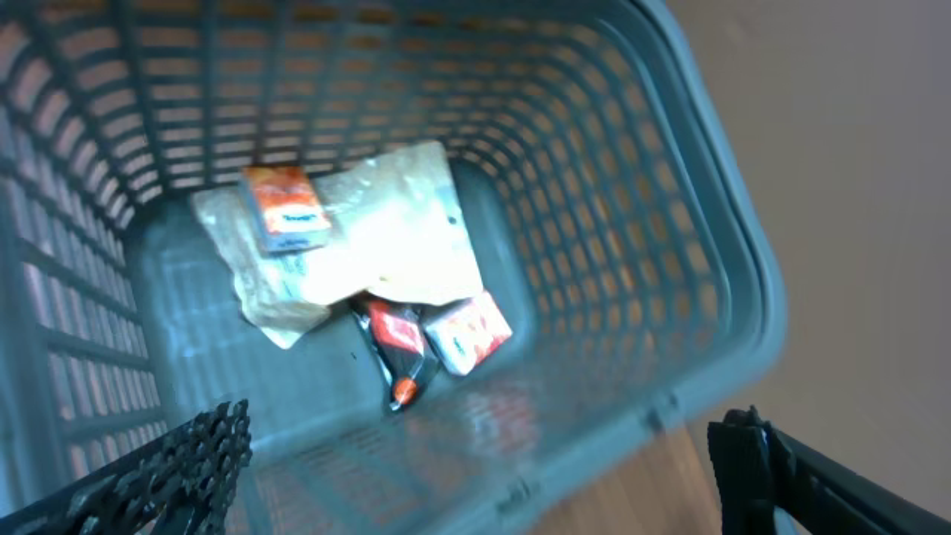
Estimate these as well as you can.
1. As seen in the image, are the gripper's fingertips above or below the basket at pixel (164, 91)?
Below.
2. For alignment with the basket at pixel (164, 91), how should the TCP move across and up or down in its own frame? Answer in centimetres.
18.6 cm to the left, 4.2 cm up.
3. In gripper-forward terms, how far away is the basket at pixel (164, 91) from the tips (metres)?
Around 0.231 m.
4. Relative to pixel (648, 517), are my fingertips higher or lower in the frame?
Higher.
